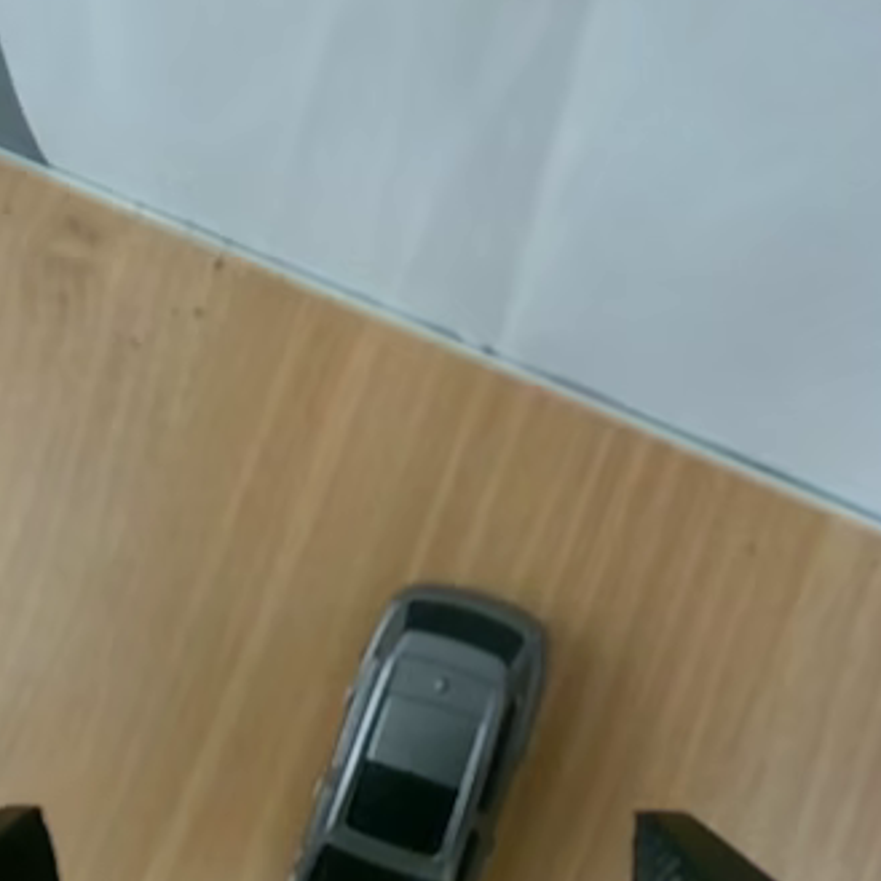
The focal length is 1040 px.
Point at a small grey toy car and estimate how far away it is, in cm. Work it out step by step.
Position in the image: (400, 812)
Edge pixels: (320, 787), (490, 844)
Size in pixels = √((490 − 320)² + (844 − 787)²) = 179 px
True size ≈ 2.5 cm
Distance from the camera = focal length × true size ÷ size in pixels = 1040 × 2.5 ÷ 179 = 14.5 cm
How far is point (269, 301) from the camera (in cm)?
16.8
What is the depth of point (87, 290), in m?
0.168
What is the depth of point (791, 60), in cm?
10.4
